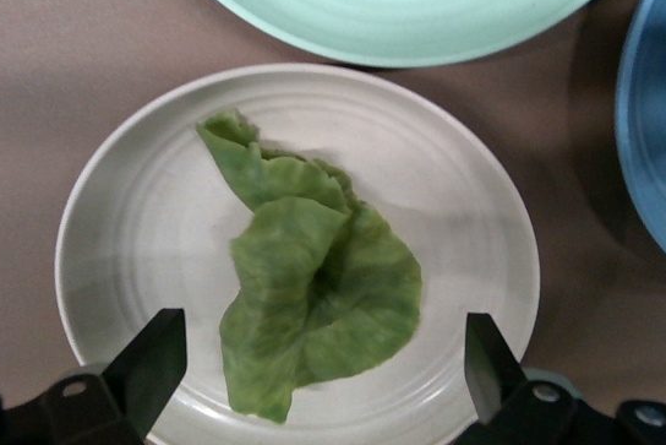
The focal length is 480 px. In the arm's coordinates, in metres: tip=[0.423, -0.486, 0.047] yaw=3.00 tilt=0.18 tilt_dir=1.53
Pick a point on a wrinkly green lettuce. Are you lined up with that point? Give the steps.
Wrinkly green lettuce: at (309, 280)
Spot straight below the gripper: (329, 286)
Gap right in the image ≈ -0.008 m
Gap up in the image ≈ 0.006 m
Image right, in the arm's axes = (cos(yaw), sin(yaw)) = (cos(3.00), sin(3.00)) = (-0.990, 0.141)
Image up, in the arm's axes = (-sin(yaw), cos(yaw)) = (-0.141, -0.990)
Move = gap right × image right + gap up × image up = -0.008 × (-0.990, 0.141) + 0.006 × (-0.141, -0.990) = (0.007, -0.007) m
New position = tip + move = (0.423, -0.486) + (0.007, -0.007) = (0.430, -0.493) m
Length of the move = √(0.007² + (-0.007)²) = 0.010 m
Lined up (within 0.02 m)? 0.010 < 0.02, so yes
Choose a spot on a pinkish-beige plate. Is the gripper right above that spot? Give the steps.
Pinkish-beige plate: at (132, 212)
Spot straight below the gripper: (329, 286)
Gap right in the image ≈ -0.082 m
Gap up in the image ≈ 0.030 m
Image right, in the arm's axes = (cos(yaw), sin(yaw)) = (cos(3.00), sin(3.00)) = (-0.990, 0.141)
Image up, in the arm's axes = (-sin(yaw), cos(yaw)) = (-0.141, -0.990)
Move = gap right × image right + gap up × image up = -0.082 × (-0.990, 0.141) + 0.030 × (-0.141, -0.990) = (0.077, -0.041) m
New position = tip + move = (0.423, -0.486) + (0.077, -0.041) = (0.500, -0.527) m
Length of the move = √(0.077² + (-0.041)²) = 0.087 m
Lined up (within 0.02 m)? 0.087 ≥ 0.02, so no
